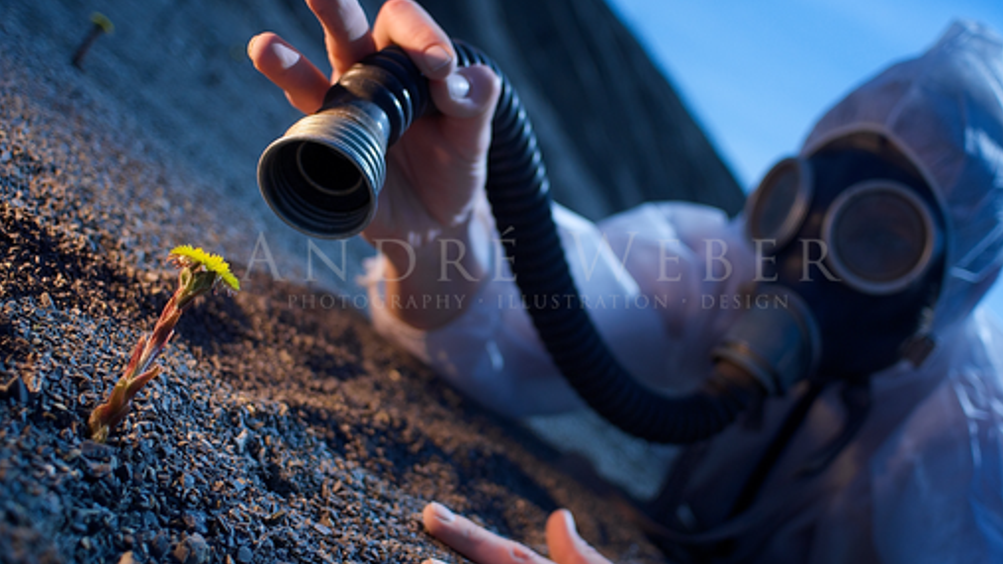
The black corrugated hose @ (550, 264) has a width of 3.5 centimeters.
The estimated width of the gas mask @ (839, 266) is 15.5 centimeters.
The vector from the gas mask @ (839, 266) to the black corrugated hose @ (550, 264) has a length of 24.6 centimeters.
